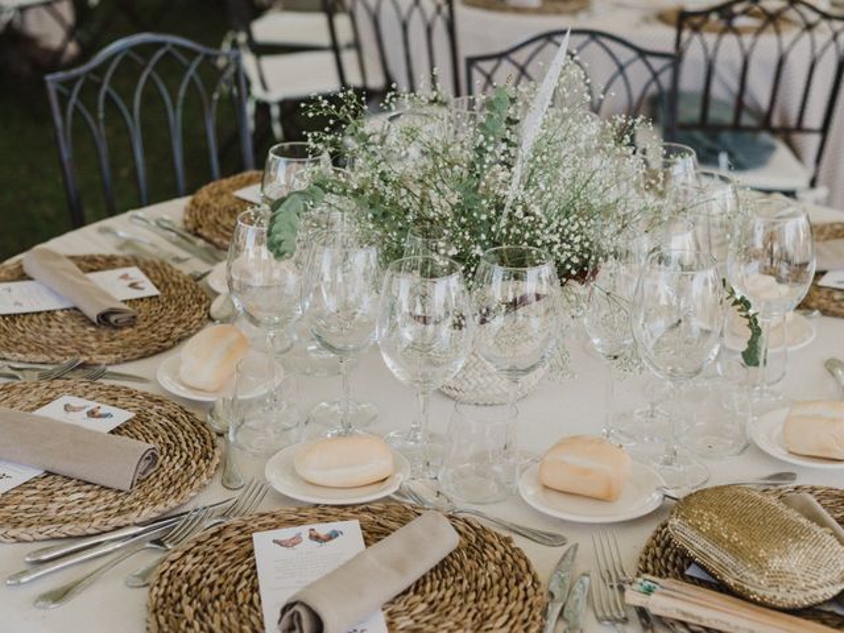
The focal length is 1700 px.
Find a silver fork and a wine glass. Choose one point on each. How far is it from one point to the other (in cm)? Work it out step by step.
Silver fork: at (112, 562), depth: about 152.6 cm
Wine glass: at (678, 338), depth: about 162.1 cm
Gap in the image plane: about 56.0 cm
Depth gap = 162.1 - 152.6 = 9.5 cm
Straight-line distance = sqrt(gap in the image plane^2 + depth gap^2) = sqrt(56.0^2 + 9.5^2) = 56.8 cm
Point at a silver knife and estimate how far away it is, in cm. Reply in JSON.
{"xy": [108, 537], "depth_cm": 155.8}
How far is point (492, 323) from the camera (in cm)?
162.5
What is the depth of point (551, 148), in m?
1.811
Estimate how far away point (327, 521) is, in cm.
156.2
